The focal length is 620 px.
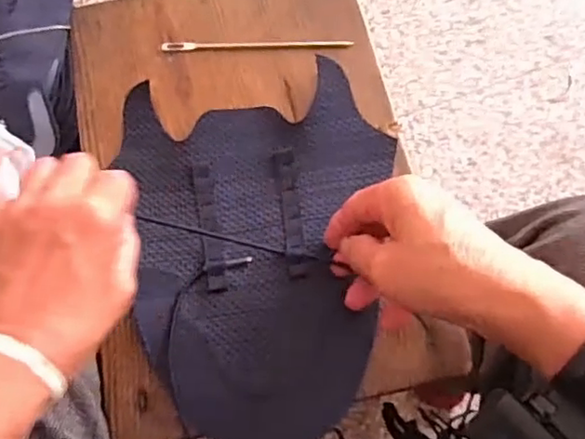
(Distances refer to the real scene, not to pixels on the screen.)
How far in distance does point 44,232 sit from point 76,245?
0.060 feet

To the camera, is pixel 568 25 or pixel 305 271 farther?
pixel 568 25

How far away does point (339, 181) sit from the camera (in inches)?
17.08

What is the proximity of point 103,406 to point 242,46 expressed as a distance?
10.78 inches

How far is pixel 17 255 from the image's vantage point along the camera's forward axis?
0.30m

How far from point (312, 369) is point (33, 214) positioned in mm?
193

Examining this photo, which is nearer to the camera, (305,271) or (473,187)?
(305,271)

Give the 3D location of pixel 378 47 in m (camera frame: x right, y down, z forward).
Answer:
(0.128, -0.255, 0.906)

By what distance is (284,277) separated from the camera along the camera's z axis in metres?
0.41

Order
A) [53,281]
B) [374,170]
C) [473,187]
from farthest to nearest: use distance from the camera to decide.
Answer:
[473,187], [374,170], [53,281]

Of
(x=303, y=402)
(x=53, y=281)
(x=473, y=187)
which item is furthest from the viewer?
(x=473, y=187)

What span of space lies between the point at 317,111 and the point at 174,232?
132mm

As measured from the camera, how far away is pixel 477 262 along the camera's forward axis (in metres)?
0.30

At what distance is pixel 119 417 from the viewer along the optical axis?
40.2 cm

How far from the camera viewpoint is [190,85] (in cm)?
46.8

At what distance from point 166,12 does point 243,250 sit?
0.20m

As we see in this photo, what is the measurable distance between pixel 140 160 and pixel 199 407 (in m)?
0.17

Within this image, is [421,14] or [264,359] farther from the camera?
[421,14]

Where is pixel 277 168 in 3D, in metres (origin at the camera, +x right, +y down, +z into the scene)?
(-0.011, -0.036, 0.437)

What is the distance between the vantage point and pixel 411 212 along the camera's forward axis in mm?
330

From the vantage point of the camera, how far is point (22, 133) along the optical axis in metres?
0.76

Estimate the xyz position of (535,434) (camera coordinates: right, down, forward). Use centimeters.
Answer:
(10.6, 9.2, 29.2)

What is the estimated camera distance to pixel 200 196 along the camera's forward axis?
1.429ft
